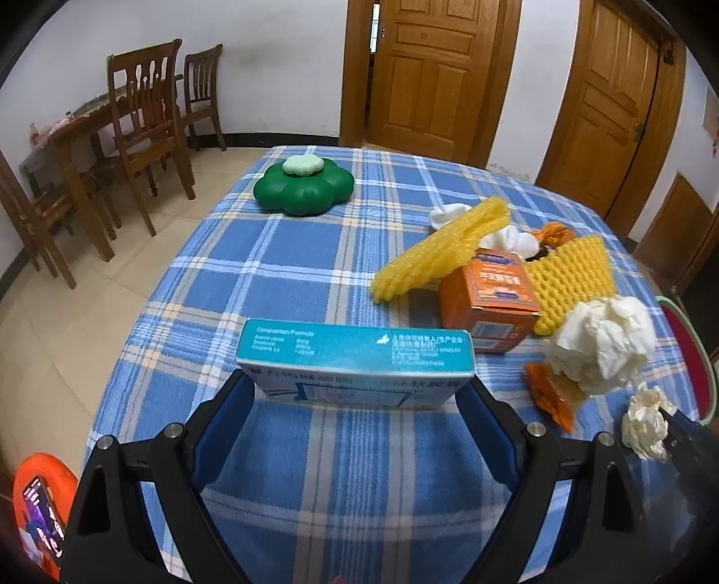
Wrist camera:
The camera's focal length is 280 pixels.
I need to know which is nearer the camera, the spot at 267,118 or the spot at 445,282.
The spot at 445,282.
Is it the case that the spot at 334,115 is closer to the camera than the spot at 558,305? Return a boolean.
False
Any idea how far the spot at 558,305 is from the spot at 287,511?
19.8 centimeters.
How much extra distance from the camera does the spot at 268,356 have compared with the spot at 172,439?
3.5 centimeters.
